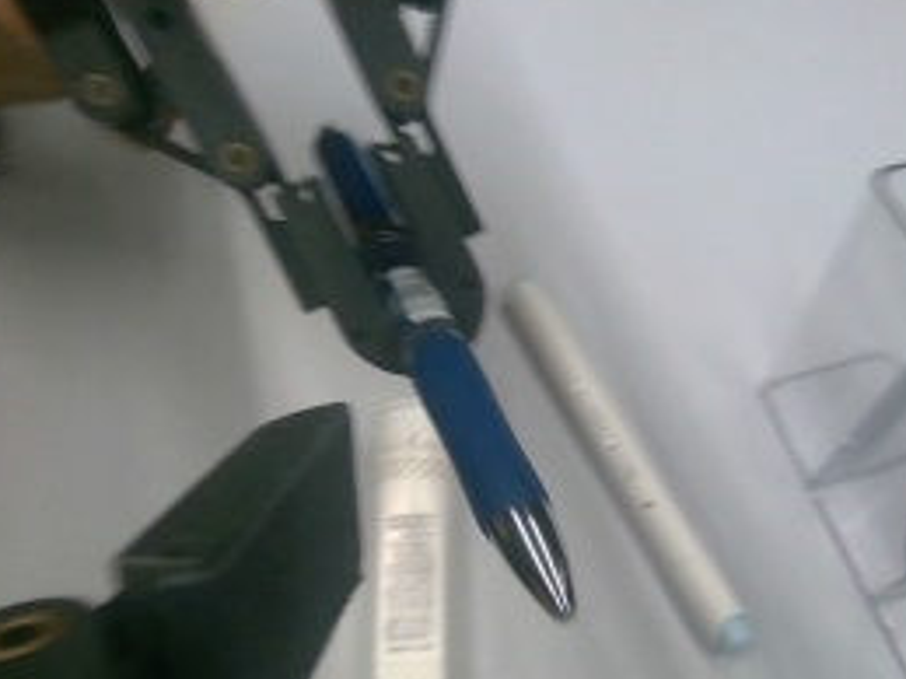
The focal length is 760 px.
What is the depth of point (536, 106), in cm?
34.5
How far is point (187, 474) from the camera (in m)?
0.241
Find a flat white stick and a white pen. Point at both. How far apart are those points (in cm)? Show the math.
Flat white stick: at (407, 558), depth ≈ 21.1 cm
White pen: at (617, 453), depth ≈ 24.5 cm
Gap in the image plane ≈ 6.7 cm
Depth gap = 24.5 − 21.1 = 3.4 cm
Straight-line distance = √(gap in the image plane² + depth gap²) = √(6.7² + 3.4²) = 7.5 cm
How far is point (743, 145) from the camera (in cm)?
34.4
